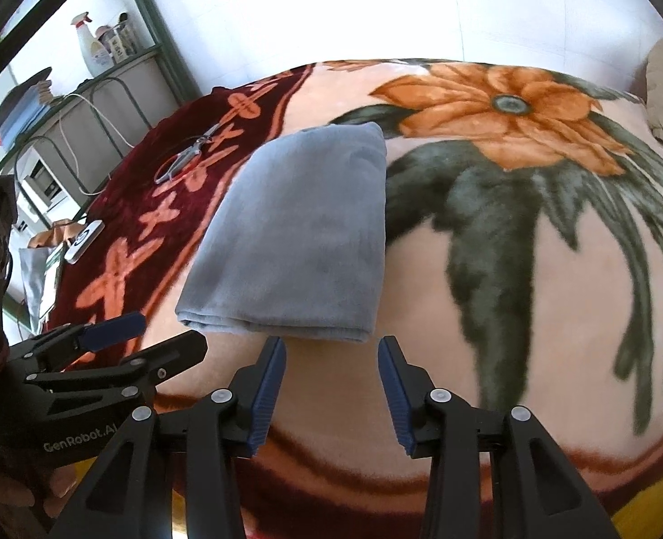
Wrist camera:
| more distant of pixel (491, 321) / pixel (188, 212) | Pixel (188, 212) |
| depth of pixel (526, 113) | 33.3 cm |
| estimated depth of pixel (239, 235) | 21.7 cm |
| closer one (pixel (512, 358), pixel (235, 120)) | Pixel (512, 358) |
